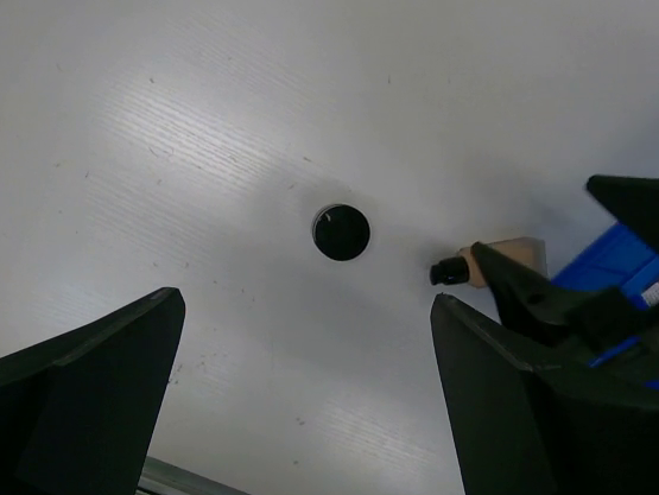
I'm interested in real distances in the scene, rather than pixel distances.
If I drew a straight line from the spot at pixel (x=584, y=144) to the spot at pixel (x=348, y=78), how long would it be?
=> 22.3 centimeters
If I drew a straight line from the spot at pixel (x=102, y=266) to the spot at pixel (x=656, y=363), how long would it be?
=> 37.7 centimeters
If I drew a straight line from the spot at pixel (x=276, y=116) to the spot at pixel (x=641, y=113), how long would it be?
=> 33.2 centimeters
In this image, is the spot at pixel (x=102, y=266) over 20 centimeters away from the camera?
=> yes
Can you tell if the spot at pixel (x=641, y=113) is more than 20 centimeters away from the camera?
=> yes
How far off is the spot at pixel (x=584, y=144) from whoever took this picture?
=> 42.2 centimeters
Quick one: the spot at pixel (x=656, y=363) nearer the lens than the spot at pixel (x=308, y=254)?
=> yes
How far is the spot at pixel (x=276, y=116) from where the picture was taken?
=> 38.6 centimeters
